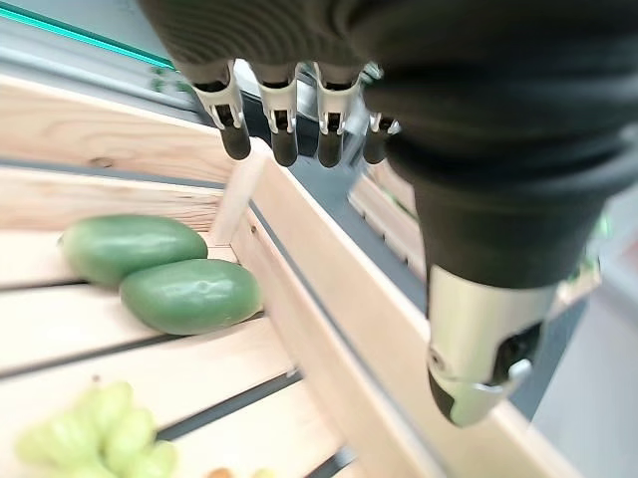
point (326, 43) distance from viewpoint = 6.8 cm
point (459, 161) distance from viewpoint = 6.1 cm
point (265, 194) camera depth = 30.2 cm
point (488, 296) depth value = 7.3 cm
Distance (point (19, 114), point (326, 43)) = 23.4 cm
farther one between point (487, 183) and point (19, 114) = point (19, 114)
